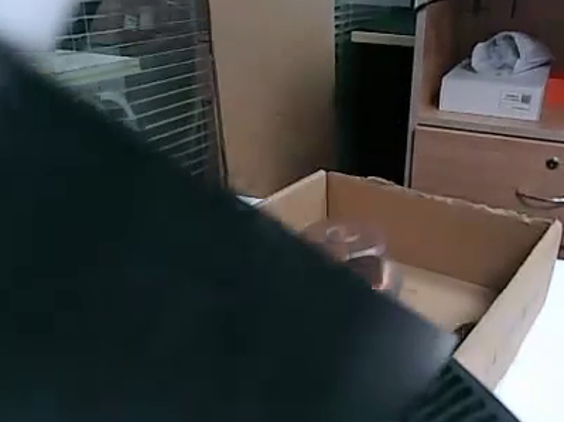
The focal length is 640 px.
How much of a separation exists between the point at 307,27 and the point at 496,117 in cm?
50.8

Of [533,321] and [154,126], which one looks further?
[154,126]

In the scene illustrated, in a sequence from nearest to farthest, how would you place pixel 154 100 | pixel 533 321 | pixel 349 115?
pixel 533 321 < pixel 154 100 < pixel 349 115

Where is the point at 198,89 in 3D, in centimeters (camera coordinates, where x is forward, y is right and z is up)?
(122.3, -15.2, 22.4)

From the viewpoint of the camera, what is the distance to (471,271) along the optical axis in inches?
14.82

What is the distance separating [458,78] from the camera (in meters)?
1.226

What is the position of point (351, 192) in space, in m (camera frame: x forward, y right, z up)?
(0.405, 0.044, 0.012)

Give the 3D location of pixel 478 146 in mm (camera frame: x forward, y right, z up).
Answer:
(1167, 367, 123)

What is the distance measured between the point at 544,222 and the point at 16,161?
335 mm

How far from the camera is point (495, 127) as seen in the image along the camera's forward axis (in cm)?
115.7

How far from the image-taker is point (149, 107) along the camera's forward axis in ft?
3.829

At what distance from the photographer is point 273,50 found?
1.369 m

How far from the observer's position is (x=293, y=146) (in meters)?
1.480

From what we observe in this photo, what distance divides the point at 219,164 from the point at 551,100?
2.281ft

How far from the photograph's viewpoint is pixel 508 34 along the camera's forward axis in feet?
4.120

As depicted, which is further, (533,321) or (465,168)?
(465,168)

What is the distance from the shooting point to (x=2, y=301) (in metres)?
0.055

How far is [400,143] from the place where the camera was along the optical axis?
1.969 m

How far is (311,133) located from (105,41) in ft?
1.759

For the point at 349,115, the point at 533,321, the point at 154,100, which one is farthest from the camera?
the point at 349,115

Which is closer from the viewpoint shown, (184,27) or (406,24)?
(184,27)

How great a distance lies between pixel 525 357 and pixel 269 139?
1110mm

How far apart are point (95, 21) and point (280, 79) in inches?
15.43
